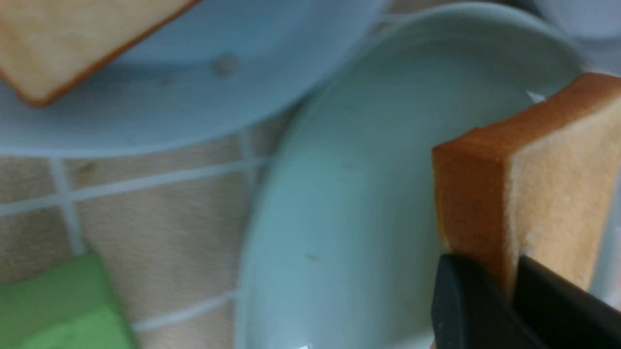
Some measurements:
Prompt: Tell me the distance between the camera and the point at 187,293. I need it in centimeters. Leave out the unit.
Response: 13.2

Prompt: Tell me which of the point at 369,106 and the point at 176,315 is more distant from the lens.
Response: point at 369,106

Prompt: What's the camera depth reading for the point at 344,29? I need it in centimeters. Leave out the unit.
Response: 13.3

